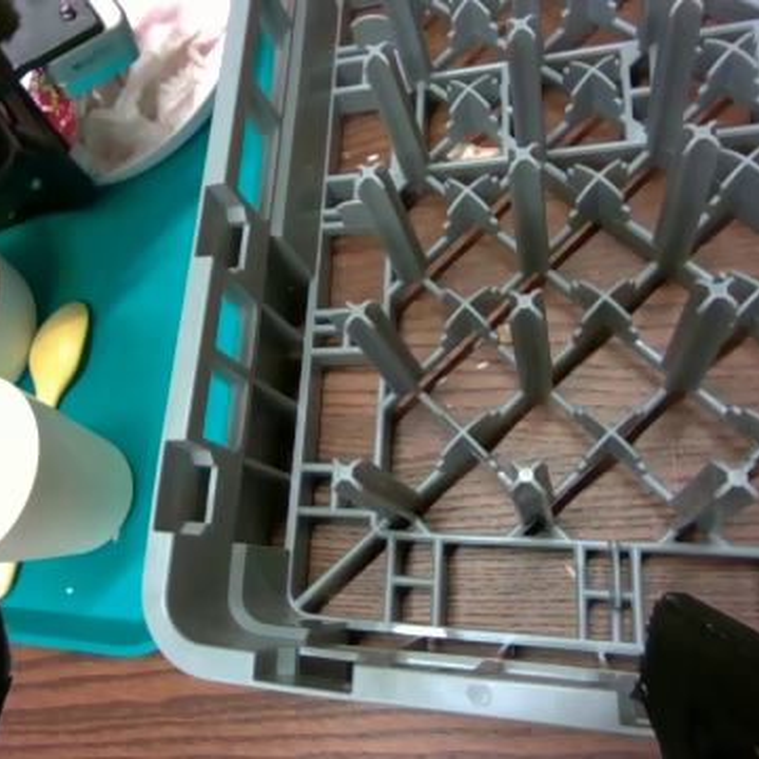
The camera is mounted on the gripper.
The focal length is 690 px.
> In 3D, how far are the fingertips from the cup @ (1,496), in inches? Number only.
8.2
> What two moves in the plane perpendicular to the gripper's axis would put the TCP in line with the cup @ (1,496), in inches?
4.9 left, 3.2 down
